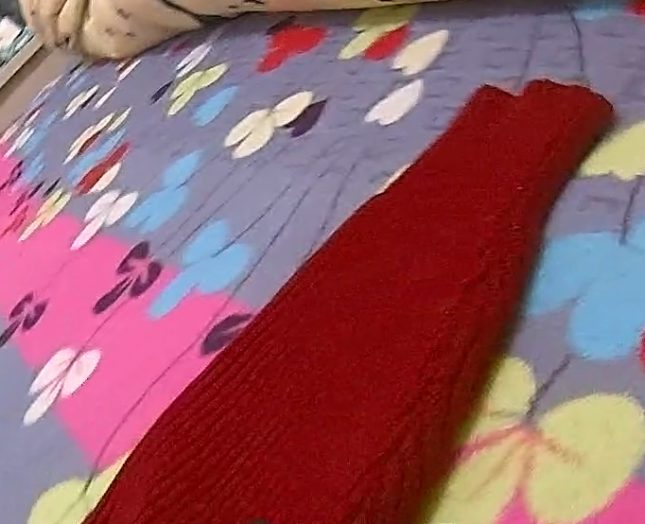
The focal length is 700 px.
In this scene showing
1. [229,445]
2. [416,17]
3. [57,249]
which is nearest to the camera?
[229,445]

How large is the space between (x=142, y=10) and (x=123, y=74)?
19.4 cm

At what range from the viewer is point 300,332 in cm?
24.0

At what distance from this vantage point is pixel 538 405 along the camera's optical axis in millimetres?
194

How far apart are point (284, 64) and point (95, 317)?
24.8cm

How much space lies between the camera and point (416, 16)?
468mm

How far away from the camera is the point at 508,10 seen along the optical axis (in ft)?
1.291

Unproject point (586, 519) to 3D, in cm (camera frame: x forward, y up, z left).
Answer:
(15.9, -6.3, -6.6)

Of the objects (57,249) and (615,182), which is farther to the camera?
(57,249)

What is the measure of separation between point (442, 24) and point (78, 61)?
0.943 metres

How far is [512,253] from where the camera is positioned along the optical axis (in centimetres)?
22.6

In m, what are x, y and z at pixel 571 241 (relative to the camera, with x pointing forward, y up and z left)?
(0.233, 0.009, -0.085)

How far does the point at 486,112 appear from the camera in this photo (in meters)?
0.300

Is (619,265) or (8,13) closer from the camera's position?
(619,265)

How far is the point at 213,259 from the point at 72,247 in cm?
21.4

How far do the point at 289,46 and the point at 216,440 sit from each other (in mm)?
427

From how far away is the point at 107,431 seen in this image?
32.3 cm

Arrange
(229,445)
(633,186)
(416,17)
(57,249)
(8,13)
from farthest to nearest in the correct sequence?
(8,13) > (57,249) > (416,17) > (633,186) > (229,445)

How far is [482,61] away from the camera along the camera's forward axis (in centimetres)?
36.8

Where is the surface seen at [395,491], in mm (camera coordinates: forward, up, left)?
(176, -59, -19)

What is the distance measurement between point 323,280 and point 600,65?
0.537ft

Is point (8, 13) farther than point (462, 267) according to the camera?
Yes

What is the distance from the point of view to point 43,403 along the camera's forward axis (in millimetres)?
386
